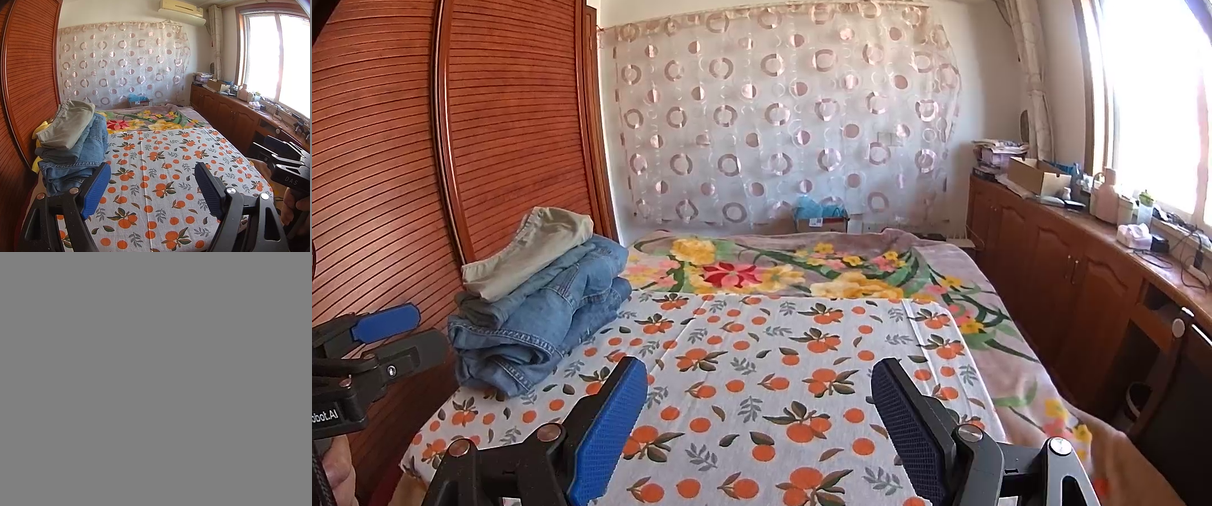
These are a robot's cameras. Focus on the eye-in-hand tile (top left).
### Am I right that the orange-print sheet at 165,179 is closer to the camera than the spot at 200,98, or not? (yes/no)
Yes.

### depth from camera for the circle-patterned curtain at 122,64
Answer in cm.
The camera sees the circle-patterned curtain at 122,64 at a depth of 187.5 centimetres.

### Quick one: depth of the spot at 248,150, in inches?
The estimated depth of the spot at 248,150 from the camera is 49.1 inches.

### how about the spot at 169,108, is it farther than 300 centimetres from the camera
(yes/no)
No.

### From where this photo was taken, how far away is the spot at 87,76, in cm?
In camera coordinates, the spot at 87,76 has a depth of 179.0 centimetres.

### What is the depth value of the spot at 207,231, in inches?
From where the picture was taken, the spot at 207,231 is about 7.6 inches away.

